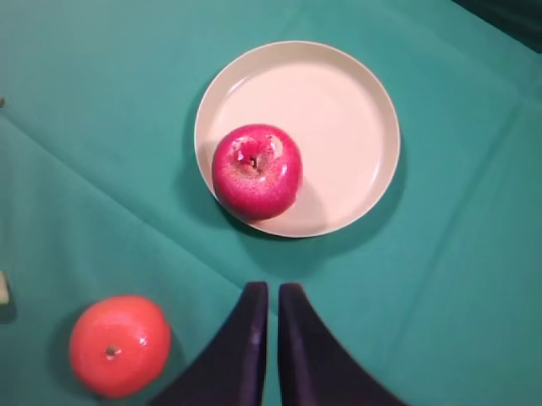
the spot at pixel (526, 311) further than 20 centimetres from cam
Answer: yes
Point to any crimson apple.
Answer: (256, 172)
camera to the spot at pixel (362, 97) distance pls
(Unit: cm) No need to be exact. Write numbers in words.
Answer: forty centimetres
